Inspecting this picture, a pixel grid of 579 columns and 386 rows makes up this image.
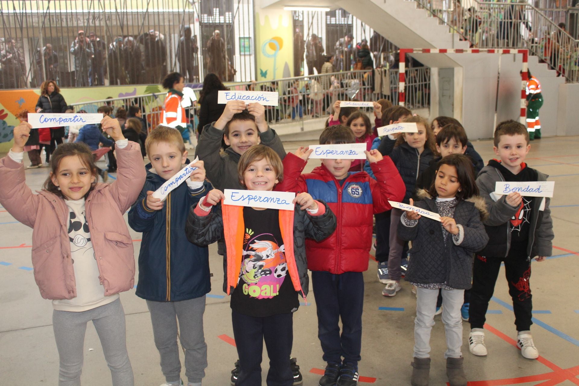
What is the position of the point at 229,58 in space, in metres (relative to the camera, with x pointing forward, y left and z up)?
(16.05, 1.86, 4.18)

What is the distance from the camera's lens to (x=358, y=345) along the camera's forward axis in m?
3.04

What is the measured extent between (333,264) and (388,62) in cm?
1388

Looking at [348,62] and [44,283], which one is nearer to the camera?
[44,283]

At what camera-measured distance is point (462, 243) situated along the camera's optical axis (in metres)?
2.95

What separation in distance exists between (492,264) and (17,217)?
9.28ft

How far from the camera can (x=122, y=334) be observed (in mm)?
2662

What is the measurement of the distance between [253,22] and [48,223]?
1439 cm

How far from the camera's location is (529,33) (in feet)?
47.1

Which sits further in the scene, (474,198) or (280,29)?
(280,29)

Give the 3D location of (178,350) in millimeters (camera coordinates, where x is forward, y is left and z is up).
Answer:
(3006, 649, -923)

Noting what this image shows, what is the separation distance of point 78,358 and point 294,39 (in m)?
14.9

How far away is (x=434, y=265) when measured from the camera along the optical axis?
120 inches

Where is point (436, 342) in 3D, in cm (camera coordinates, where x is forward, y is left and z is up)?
(353, -101, -103)

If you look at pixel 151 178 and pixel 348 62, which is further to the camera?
pixel 348 62

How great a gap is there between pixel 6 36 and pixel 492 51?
43.3ft

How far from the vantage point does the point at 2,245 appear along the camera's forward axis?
19.7 feet

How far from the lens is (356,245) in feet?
9.85

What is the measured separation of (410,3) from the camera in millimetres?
12953

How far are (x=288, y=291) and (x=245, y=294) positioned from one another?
22 cm

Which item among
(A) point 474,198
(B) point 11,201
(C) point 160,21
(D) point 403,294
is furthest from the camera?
(C) point 160,21

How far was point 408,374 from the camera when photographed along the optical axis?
10.4 ft

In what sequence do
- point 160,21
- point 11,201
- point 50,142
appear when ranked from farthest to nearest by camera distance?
point 160,21
point 50,142
point 11,201
